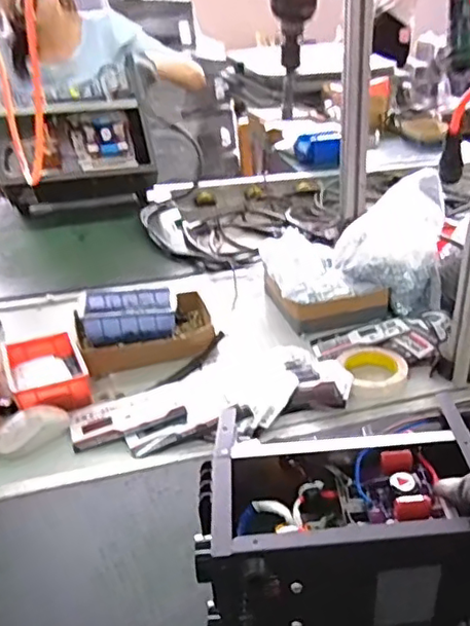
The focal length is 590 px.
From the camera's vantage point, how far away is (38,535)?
2.127 ft

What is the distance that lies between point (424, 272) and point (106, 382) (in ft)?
1.778

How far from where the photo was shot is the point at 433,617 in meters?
0.455

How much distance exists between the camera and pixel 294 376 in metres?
0.835

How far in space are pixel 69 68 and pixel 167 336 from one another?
1.121m

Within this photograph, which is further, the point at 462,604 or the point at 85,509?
the point at 85,509

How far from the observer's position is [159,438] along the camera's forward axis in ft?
2.500

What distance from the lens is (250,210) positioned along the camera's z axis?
1.754 m

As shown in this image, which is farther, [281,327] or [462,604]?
[281,327]

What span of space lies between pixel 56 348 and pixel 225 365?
0.254 m

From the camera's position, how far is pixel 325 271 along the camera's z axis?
104.7 cm

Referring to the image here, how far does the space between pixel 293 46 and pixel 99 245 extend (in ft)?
2.842

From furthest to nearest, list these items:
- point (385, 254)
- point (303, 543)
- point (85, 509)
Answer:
point (385, 254) → point (85, 509) → point (303, 543)

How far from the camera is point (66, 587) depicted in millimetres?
588

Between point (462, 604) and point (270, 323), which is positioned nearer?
point (462, 604)

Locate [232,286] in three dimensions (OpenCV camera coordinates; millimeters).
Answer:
(5, -42, 1152)

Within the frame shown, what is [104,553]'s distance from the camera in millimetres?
617

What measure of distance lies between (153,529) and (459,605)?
33.1cm

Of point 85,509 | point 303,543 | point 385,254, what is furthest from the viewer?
point 385,254

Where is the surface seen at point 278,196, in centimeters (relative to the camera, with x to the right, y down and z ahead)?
(13.9, -31.6, 178.2)

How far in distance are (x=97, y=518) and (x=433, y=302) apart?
65.2 cm

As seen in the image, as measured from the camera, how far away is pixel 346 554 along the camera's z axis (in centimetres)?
42.2

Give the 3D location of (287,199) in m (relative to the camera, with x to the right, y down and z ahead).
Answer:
(0.163, -0.305, 1.764)
